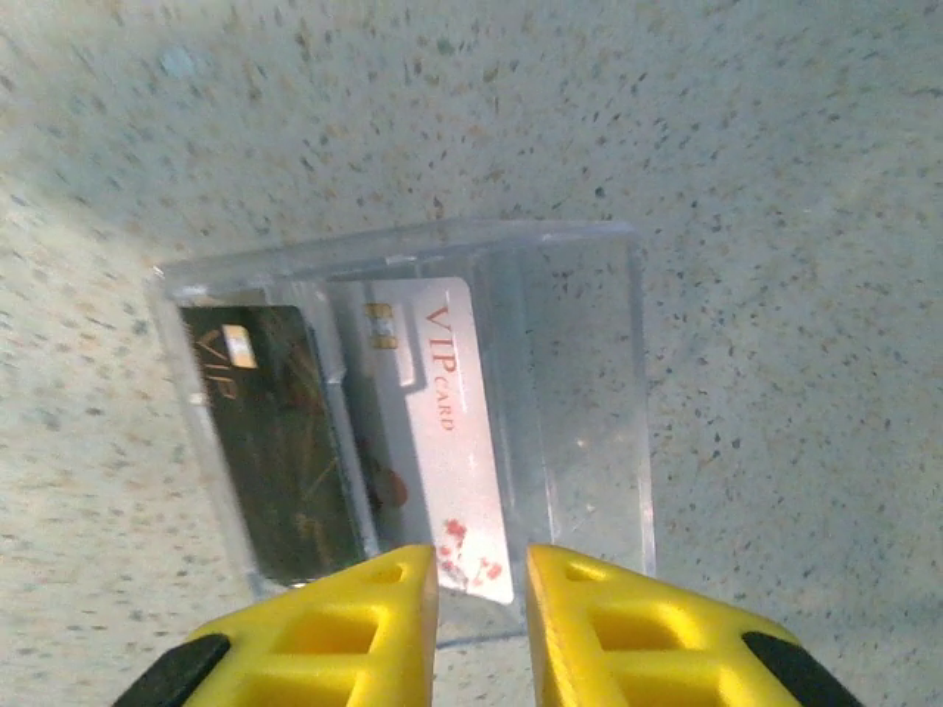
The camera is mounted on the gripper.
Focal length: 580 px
Looking from the camera, should the label 'the white credit card near column 429, row 427 is on the right of the black credit card near column 273, row 444' be rejected?
no
With x counting up from the image's left edge, would assigning the black credit card near column 273, row 444's x to the white credit card near column 429, row 427 by mistake give an x that is too large or too small?
too small
